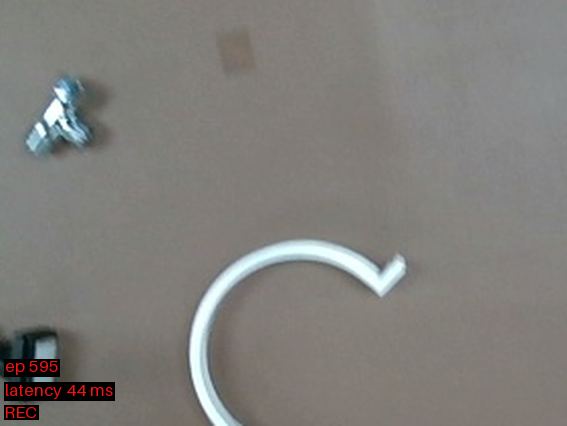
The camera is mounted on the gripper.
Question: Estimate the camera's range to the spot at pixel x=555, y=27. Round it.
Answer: about 55 cm

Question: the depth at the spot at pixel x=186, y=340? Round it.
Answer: about 58 cm

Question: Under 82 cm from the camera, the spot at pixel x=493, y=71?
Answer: yes

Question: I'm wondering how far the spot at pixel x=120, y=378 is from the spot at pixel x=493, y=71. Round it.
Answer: about 35 cm

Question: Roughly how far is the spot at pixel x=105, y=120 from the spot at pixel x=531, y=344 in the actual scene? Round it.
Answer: about 35 cm

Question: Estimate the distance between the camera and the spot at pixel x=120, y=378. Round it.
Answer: about 59 cm

